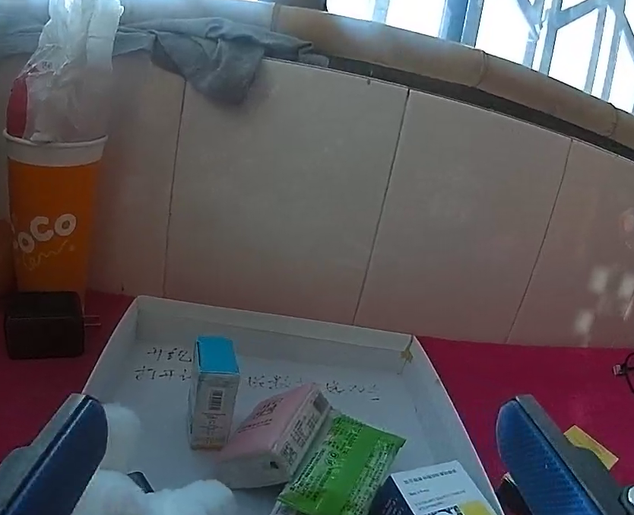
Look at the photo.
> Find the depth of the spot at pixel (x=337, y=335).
The camera is 41 centimetres from the spot at pixel (x=337, y=335).
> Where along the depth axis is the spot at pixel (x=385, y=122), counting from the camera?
42 centimetres, roughly.
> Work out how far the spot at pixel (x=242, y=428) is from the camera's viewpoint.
I'd estimate 28 centimetres.
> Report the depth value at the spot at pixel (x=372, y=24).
Somewhere near 41 centimetres.
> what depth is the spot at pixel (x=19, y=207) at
Its depth is about 31 centimetres.
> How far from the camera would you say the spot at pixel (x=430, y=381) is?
The spot at pixel (x=430, y=381) sits about 37 centimetres away.
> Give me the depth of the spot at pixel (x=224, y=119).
It's 39 centimetres away.
